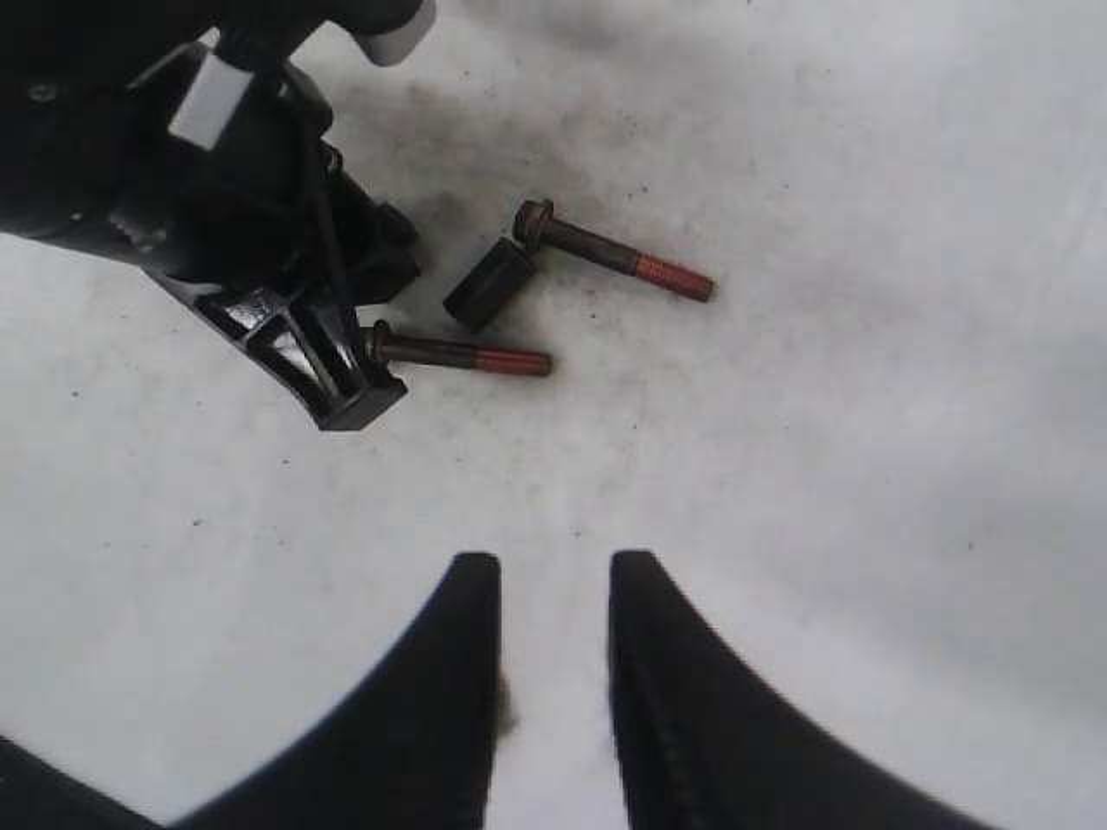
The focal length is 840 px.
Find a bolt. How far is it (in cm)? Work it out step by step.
Location: (537, 225)
Opposite edges: (518, 216), (683, 296)
Apparent span = √((683 - 518)² + (296 - 216)²) = 183 px
Actual span ≈ 6.5 cm
Distance from the camera = focal length · actual span / apparent span = 840 · 6.5 / 183 = 29.8 cm
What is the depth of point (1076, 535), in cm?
27.4
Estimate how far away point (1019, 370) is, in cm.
27.8
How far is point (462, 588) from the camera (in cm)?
10.1
